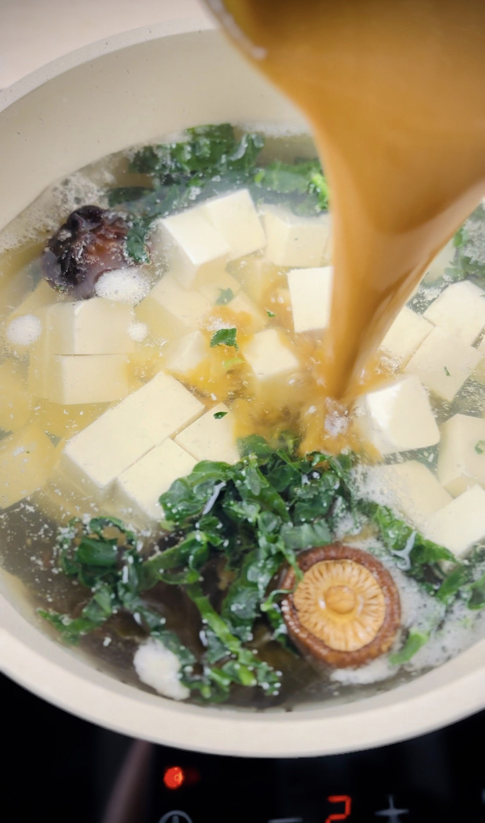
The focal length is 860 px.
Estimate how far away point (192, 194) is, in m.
0.376
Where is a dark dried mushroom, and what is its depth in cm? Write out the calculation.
Location: (342, 605)
Edges: (309, 549), (372, 658)
Size in the image = √((372 − 309)² + (658 − 549)²) = 126 px
Physical size ≈ 3.9 cm
Distance from the camera = focal length × physical size ÷ size in the image = 860 × 3.9 ÷ 126 = 26.6 cm
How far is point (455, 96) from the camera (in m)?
0.234
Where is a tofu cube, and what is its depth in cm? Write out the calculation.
Location: (127, 433)
Edges: (70, 476), (186, 389)
Size in the image = √((186 − 70)² + (476 − 389)²) = 145 px
Physical size ≈ 5.3 cm
Distance from the camera = focal length × physical size ÷ size in the image = 860 × 5.3 ÷ 145 = 31.4 cm
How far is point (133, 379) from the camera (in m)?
0.331
